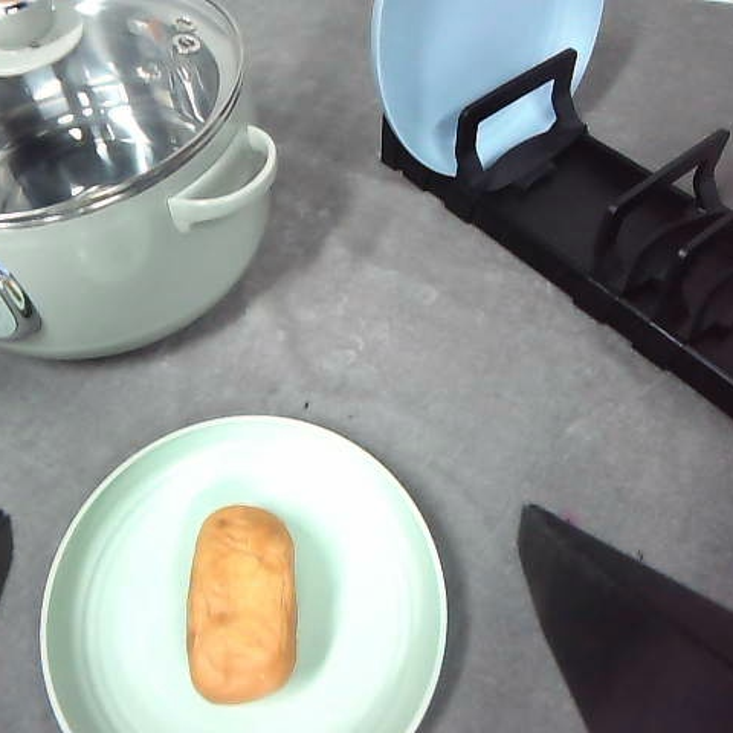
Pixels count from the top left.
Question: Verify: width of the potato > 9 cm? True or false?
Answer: False

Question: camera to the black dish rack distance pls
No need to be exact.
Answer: Approx. 44 cm

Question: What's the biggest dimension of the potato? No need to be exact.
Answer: Approx. 9 cm

